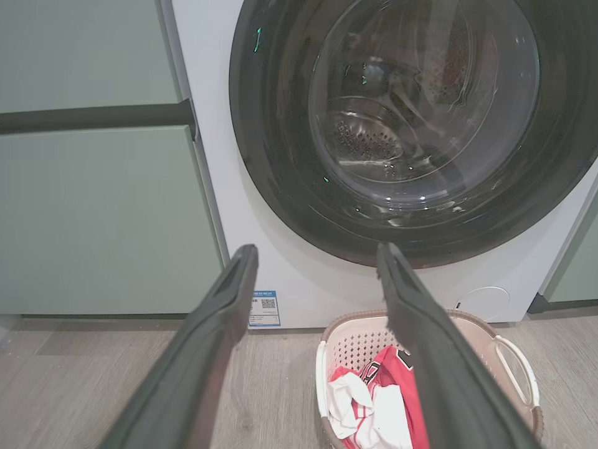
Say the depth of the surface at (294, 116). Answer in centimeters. 41.4 cm from the camera.
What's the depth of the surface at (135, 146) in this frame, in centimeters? Around 45.5 cm.
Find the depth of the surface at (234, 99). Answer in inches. The depth is 14.9 in.
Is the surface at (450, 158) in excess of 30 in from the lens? No.
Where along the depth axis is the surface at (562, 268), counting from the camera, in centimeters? Around 56.4 cm.
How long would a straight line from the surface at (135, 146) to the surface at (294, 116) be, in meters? Approximately 0.234 m.
